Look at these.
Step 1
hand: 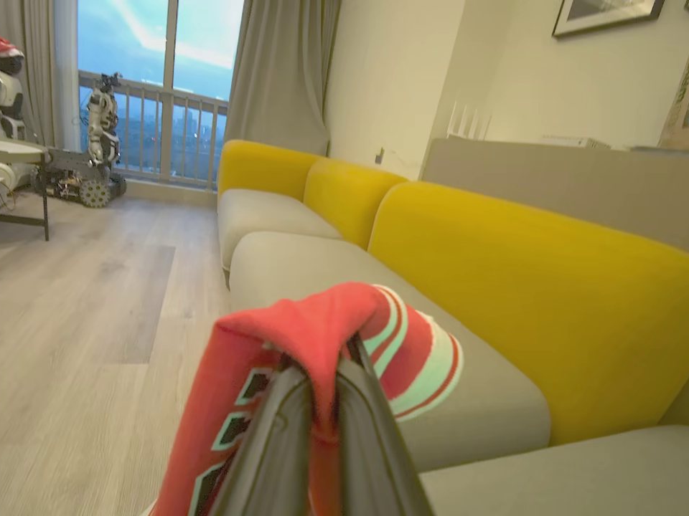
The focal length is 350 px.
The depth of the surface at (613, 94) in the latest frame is 1.34 m.
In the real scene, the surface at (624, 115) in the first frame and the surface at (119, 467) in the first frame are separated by 1.83 m, point to point.
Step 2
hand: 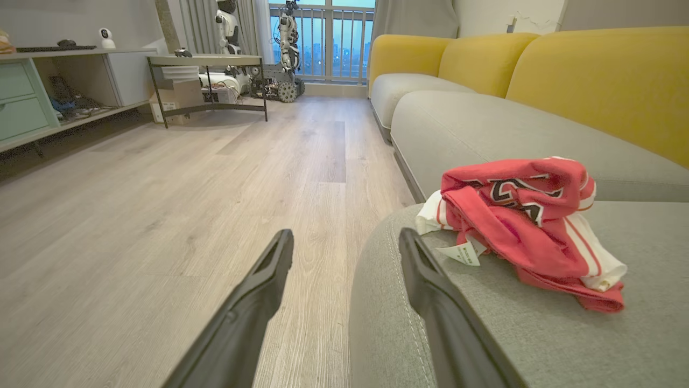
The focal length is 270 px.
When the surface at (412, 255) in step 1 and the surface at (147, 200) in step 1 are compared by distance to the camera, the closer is the surface at (412, 255) in step 1.
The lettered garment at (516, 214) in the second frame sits 0.23 m from the camera.
